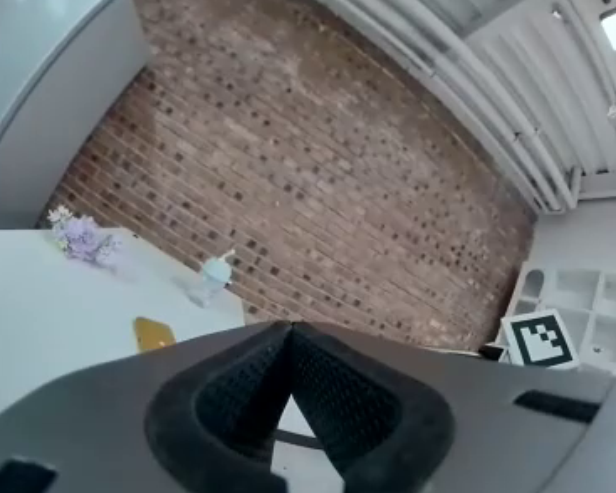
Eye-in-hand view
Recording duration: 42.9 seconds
Which is the more faraway one, the surface at (121, 32) or the surface at (309, 59)?
the surface at (309, 59)
What depth does the camera see the surface at (284, 262) at?
approx. 4.5 ft
Distance of the point near (151, 331) from the lens?
approx. 1.5 ft
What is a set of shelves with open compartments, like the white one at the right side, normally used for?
It is normally used for storing or displaying things.
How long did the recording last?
The recording lasted 42.9 seconds.
Could you estimate how far the surface at (255, 79) is from the camera?
approx. 3.9 ft
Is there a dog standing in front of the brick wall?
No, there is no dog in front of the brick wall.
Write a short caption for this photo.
Gripper view of a white table and brick wall
